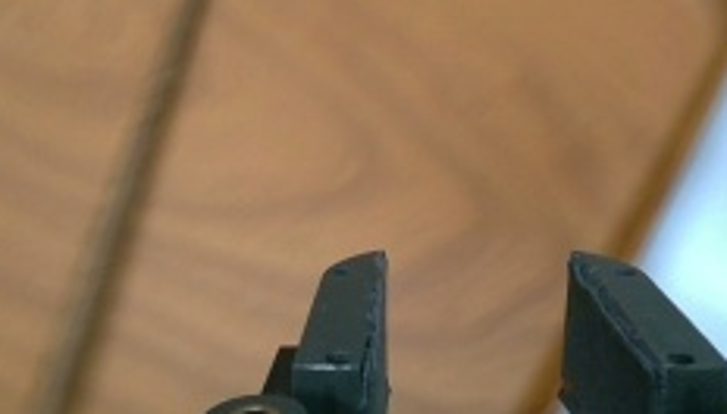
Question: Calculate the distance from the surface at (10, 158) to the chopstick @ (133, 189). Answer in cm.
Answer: Close to 3 centimetres.

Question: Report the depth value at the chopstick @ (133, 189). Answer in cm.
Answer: Estimated at 18 centimetres.

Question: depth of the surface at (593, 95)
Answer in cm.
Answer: The camera is 20 centimetres from the surface at (593, 95).

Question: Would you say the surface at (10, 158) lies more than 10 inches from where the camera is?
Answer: Nope.

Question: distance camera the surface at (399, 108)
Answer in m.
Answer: 0.19 metres, roughly.

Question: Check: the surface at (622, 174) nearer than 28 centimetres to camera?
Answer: Yep.

